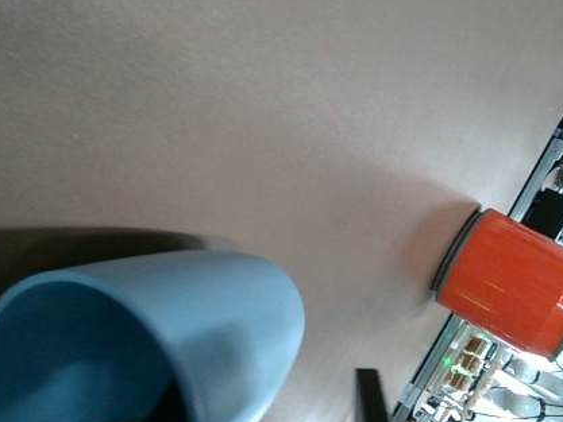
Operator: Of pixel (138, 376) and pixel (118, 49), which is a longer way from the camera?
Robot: pixel (138, 376)
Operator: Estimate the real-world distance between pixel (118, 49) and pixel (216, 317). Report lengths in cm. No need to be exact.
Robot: 8 centimeters
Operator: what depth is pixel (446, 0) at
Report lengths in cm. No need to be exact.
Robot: 32 centimeters
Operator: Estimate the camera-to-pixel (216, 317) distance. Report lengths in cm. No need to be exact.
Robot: 15 centimeters
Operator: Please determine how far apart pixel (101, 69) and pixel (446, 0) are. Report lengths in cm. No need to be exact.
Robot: 25 centimeters
